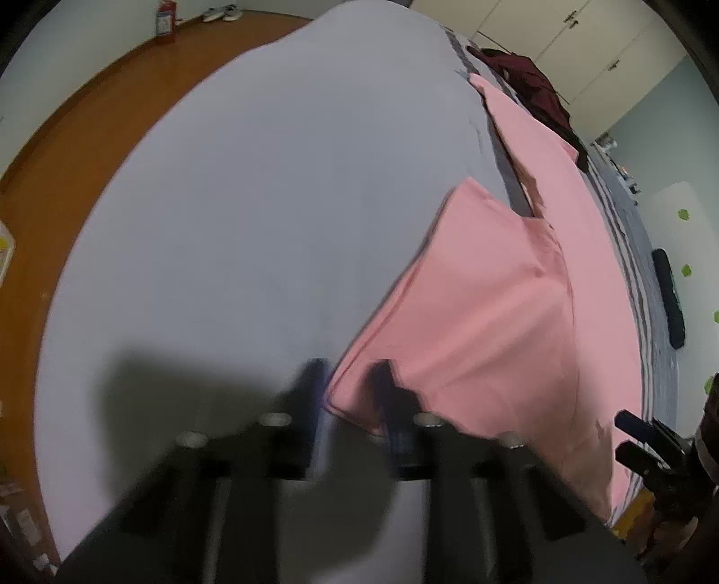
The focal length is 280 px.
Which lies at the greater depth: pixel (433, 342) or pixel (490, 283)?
pixel (490, 283)
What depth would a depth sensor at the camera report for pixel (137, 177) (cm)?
12.7
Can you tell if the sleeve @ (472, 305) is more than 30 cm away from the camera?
no
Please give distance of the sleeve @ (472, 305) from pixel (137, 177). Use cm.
22.9
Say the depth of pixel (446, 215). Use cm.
18.5
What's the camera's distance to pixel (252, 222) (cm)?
14.3
